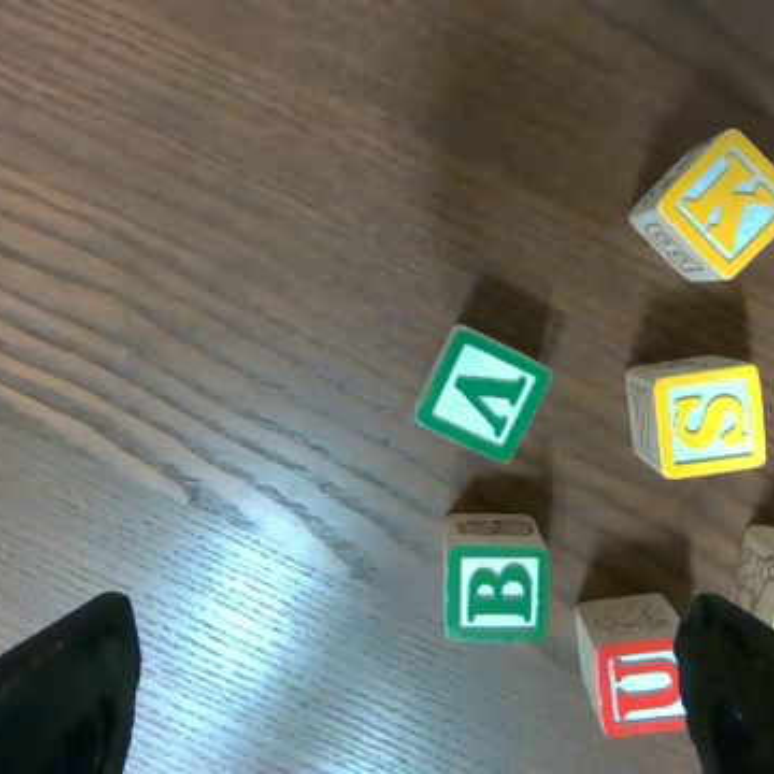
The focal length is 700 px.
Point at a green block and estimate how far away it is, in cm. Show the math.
Pixel: (486, 388)
Opposite edges: (434, 370), (532, 420)
Apparent span = sqrt((532 - 434)^2 + (420 - 370)^2) = 110 px
Real span: about 3.1 cm
Distance = focal length * real span / apparent span = 700 * 3.1 / 110 = 19.7 cm
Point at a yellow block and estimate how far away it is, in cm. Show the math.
Pixel: (729, 205)
Opposite edges: (690, 245), (770, 164)
Apparent span = sqrt((770 - 690)^2 + (245 - 164)^2) = 114 px
Real span: about 3.0 cm
Distance = focal length * real span / apparent span = 700 * 3.0 / 114 = 18.4 cm
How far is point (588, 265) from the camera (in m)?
0.223
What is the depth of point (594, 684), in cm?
21.6
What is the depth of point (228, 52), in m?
0.219
